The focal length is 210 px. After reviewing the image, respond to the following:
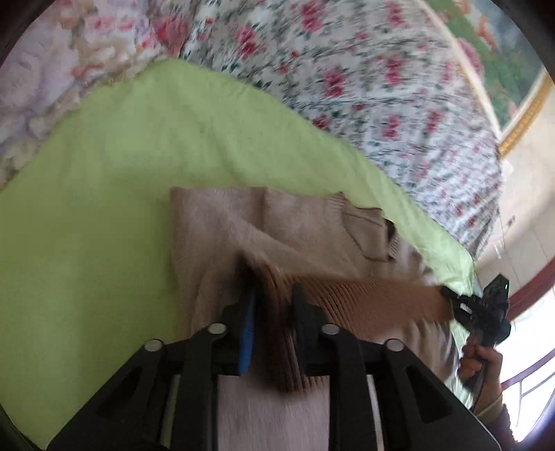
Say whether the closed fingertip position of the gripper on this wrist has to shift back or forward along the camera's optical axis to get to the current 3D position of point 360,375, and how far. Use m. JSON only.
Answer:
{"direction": "back", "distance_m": 0.077}

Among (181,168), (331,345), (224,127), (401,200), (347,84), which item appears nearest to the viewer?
(331,345)

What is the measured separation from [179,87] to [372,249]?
323 millimetres

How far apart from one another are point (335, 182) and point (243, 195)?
162 millimetres

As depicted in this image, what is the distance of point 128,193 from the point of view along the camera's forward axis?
14.0 centimetres

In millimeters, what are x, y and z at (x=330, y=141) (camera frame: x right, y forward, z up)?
(91, 315, 150)

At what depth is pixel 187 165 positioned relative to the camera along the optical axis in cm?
18.0

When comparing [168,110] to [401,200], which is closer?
[168,110]

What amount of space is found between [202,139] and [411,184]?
16.56 inches

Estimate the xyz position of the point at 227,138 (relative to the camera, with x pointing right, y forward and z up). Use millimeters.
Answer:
(-52, 216, 106)

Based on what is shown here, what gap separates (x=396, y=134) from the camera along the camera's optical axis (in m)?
0.313

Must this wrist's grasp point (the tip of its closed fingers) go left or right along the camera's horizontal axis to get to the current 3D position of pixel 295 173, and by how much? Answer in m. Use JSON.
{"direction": "right", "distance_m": 0.027}

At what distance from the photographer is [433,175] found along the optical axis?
37.3 centimetres

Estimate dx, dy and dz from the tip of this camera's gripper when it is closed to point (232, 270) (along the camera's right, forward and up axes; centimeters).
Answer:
(-2.5, -0.1, 1.3)

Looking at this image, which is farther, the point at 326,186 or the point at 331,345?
the point at 326,186

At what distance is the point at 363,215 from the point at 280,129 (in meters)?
0.160

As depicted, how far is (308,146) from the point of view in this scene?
0.926ft

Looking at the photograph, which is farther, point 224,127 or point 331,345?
point 224,127

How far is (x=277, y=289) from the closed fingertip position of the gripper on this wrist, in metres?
0.018

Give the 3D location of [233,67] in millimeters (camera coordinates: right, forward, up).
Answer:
(-60, 249, 253)

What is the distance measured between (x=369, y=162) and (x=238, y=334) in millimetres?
375

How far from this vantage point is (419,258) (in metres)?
0.339

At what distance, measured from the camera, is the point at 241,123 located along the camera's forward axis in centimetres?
23.5

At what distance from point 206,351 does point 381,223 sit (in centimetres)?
27.3

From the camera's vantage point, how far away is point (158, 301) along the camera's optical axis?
0.397 feet

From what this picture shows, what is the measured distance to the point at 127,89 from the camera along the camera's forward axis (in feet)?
0.548

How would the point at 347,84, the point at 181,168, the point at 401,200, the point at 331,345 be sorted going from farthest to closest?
the point at 401,200, the point at 347,84, the point at 181,168, the point at 331,345
